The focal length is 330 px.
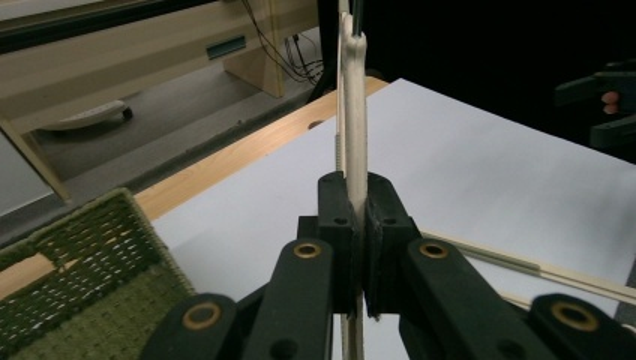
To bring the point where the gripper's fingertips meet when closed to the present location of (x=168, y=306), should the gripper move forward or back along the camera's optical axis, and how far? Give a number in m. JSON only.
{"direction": "forward", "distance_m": 0.252}

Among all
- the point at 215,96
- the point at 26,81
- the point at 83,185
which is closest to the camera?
the point at 26,81

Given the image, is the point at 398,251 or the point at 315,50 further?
the point at 315,50

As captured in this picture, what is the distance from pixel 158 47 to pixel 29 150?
60.5 cm

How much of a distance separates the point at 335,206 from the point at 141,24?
1462 mm

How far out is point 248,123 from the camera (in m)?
1.704

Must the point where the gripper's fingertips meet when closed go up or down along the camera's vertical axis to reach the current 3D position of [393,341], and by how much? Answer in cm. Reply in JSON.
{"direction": "down", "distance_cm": 16.1}

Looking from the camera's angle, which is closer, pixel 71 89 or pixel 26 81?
pixel 26 81

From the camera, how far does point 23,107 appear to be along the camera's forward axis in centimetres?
111.2

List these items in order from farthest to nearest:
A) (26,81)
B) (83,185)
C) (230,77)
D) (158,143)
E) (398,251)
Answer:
(230,77) → (158,143) → (83,185) → (26,81) → (398,251)

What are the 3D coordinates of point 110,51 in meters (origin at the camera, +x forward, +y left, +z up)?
(1.208, 0.779, 0.481)

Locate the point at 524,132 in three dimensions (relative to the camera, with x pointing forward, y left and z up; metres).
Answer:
(0.596, -0.379, 0.088)

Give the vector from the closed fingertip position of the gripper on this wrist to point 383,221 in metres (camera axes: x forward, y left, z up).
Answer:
(-0.034, -0.006, -0.003)

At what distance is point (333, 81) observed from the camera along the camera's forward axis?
1684 mm

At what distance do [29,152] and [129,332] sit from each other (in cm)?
120.7

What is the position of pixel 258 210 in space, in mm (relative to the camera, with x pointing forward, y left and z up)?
(474, 87, -44)

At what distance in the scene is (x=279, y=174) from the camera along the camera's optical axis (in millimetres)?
528

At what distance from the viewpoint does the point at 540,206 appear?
46.8 cm

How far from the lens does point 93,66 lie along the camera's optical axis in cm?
119.6

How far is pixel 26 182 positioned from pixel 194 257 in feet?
3.926

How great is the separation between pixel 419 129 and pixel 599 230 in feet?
1.001

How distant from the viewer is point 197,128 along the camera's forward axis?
1.682 meters

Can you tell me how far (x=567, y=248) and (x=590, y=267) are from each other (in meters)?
0.031

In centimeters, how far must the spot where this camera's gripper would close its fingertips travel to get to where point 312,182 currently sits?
40.2

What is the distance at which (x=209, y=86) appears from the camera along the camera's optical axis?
2008mm

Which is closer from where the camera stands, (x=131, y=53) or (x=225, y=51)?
(x=131, y=53)

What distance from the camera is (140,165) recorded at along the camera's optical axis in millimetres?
1477
